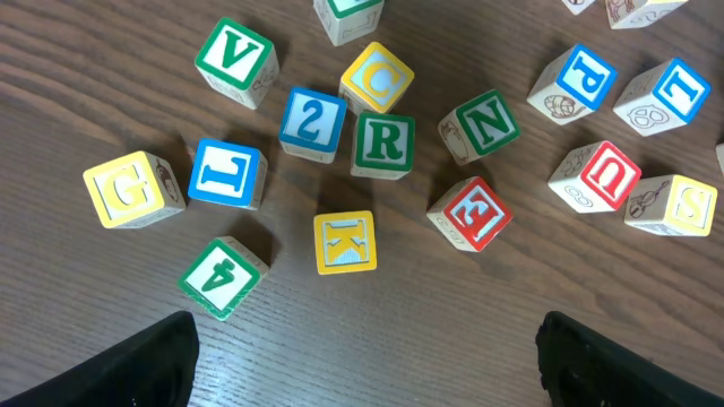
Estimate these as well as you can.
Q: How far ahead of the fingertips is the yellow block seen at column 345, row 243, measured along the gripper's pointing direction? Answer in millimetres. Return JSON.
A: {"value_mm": 87}
